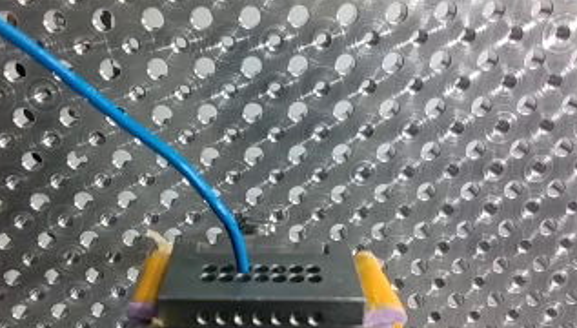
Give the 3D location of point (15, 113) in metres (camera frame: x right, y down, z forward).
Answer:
(-0.120, -0.022, 0.236)

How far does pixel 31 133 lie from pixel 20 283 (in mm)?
78

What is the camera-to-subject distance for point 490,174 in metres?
0.263

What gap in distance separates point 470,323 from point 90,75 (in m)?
0.225

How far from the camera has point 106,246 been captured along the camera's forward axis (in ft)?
0.851

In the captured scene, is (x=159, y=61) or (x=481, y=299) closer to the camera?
(x=159, y=61)

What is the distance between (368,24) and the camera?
0.770ft

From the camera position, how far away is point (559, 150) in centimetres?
26.2

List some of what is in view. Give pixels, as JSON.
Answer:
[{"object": "blue cable", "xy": [95, 97]}, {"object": "black connector block", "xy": [259, 281]}]

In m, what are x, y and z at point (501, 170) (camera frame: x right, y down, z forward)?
(0.099, 0.003, 0.262)

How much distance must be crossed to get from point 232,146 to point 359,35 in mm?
73

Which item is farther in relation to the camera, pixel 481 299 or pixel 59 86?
pixel 481 299

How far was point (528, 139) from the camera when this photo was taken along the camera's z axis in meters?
0.258

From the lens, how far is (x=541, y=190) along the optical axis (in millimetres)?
267

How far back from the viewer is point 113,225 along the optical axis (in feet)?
0.841

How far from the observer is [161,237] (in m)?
0.260

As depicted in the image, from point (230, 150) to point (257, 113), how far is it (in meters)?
0.021
